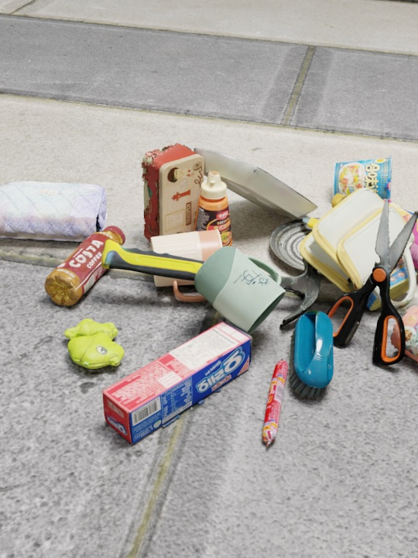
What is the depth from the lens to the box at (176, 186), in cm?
117.8
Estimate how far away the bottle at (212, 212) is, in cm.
116.0
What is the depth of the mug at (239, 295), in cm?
98.9
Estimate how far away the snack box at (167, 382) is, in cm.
90.6
